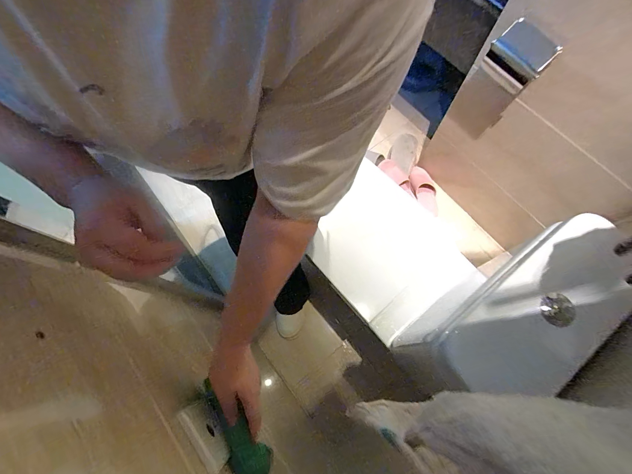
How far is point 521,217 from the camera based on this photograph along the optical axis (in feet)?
3.479

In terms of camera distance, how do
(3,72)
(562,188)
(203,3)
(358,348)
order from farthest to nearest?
1. (358,348)
2. (562,188)
3. (3,72)
4. (203,3)

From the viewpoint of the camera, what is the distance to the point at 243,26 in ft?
0.566

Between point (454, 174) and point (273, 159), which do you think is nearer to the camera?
point (273, 159)

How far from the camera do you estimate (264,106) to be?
227mm

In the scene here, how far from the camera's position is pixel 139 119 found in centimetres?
24.8

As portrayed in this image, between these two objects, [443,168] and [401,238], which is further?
[443,168]

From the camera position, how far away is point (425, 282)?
0.817m

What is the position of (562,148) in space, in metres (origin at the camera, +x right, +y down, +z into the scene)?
(0.605, -0.218, 0.735)

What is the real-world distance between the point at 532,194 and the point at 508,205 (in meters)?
0.138

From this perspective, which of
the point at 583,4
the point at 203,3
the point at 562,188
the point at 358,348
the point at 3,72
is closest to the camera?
the point at 203,3

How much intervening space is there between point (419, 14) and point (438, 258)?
2.330ft

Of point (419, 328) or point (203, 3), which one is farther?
point (419, 328)

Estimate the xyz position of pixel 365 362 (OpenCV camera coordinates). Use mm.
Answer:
(177, 446, 1066)

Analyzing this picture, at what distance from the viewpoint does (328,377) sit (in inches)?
43.83

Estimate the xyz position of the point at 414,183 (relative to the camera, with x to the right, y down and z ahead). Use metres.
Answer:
(0.422, -0.229, 1.290)

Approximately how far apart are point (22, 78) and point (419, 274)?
815mm

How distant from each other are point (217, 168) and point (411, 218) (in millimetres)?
650

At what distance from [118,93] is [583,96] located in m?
0.806

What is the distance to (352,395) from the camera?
3.477 ft

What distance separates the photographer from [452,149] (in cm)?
108.2

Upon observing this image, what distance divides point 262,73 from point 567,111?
78.0 centimetres

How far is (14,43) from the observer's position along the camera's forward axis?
19.9cm
